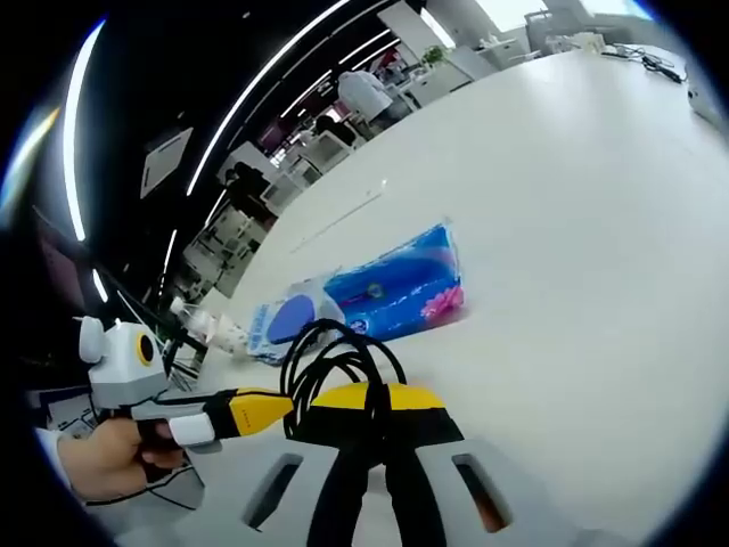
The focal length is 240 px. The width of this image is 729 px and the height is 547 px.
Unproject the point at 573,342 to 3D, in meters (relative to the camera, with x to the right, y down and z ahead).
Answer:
(0.115, 0.037, 0.102)

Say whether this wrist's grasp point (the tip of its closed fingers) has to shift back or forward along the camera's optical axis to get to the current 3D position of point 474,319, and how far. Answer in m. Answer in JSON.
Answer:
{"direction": "forward", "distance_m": 0.033}

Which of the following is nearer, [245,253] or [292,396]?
[292,396]

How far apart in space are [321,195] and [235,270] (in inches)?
188.17

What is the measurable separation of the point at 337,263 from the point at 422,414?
0.973 ft

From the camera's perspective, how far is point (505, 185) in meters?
0.218

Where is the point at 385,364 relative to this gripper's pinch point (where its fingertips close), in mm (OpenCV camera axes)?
(-3, 15, 61)

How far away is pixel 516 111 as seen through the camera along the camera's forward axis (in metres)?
0.299

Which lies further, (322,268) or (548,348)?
(322,268)

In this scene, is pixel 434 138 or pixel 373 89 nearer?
pixel 434 138

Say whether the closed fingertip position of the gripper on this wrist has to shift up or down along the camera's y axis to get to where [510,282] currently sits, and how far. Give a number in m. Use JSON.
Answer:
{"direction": "up", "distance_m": 0.053}

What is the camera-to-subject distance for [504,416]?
0.106m

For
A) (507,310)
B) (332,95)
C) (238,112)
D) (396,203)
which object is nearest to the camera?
(507,310)

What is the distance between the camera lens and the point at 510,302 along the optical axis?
0.148 metres

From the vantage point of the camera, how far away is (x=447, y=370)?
15.1 centimetres

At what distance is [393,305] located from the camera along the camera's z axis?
0.216 m

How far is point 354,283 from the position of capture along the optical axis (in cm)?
23.0

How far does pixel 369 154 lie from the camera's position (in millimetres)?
704

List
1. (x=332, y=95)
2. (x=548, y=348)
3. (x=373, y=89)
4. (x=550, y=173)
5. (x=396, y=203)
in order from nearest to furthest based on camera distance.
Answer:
(x=548, y=348)
(x=550, y=173)
(x=396, y=203)
(x=373, y=89)
(x=332, y=95)

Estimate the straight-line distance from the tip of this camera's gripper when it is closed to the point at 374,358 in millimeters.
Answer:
75

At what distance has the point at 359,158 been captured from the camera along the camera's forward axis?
2.481 feet

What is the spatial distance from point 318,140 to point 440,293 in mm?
2550

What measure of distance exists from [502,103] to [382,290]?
1.568ft

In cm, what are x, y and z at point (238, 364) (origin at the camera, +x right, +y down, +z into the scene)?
(-27.1, 16.9, 39.9)

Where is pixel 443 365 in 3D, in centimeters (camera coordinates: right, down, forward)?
(4.7, 6.0, 15.5)

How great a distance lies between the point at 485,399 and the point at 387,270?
136mm

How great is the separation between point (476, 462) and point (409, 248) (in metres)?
0.174
